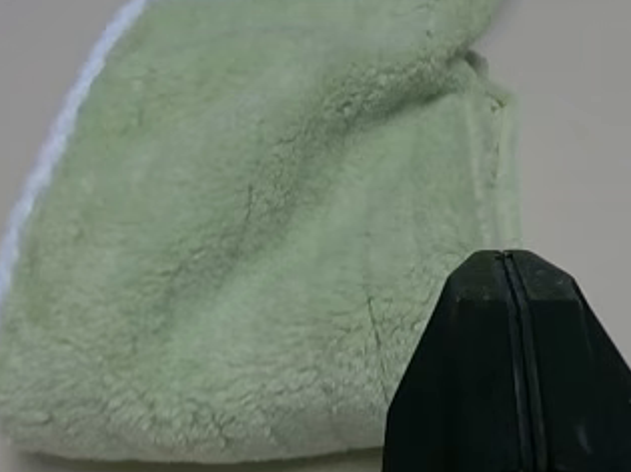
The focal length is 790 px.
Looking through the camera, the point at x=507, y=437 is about 78 millimeters away.
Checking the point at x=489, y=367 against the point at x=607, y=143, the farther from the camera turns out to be the point at x=607, y=143.
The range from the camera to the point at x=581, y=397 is 83 millimeters.
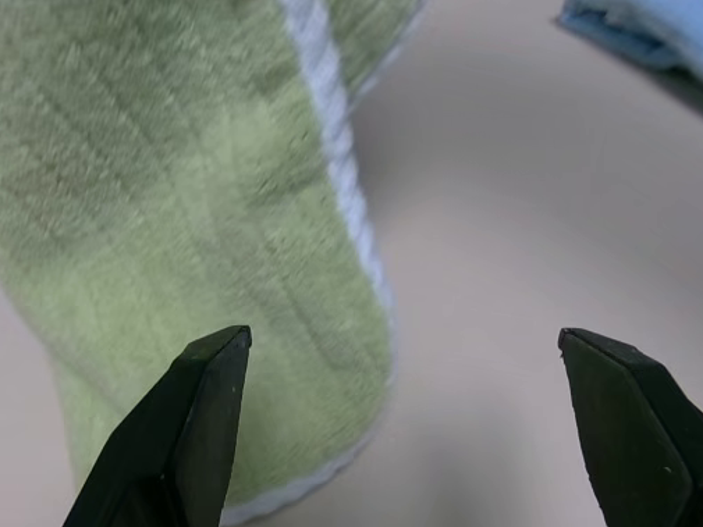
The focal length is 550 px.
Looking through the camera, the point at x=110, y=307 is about 200 millimeters away.
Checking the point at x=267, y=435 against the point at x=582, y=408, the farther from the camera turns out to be the point at x=267, y=435.
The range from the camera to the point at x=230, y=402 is 105 millimeters.
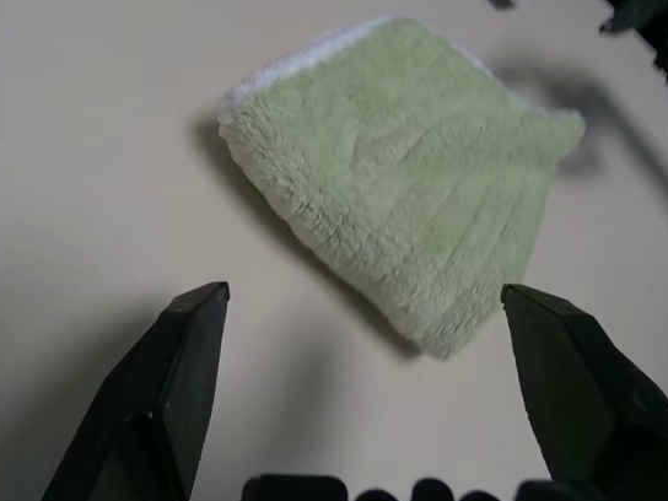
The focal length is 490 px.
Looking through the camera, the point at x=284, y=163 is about 180 millimeters away.
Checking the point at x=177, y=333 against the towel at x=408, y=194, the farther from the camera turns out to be the towel at x=408, y=194.
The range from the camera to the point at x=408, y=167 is 204 millimeters.
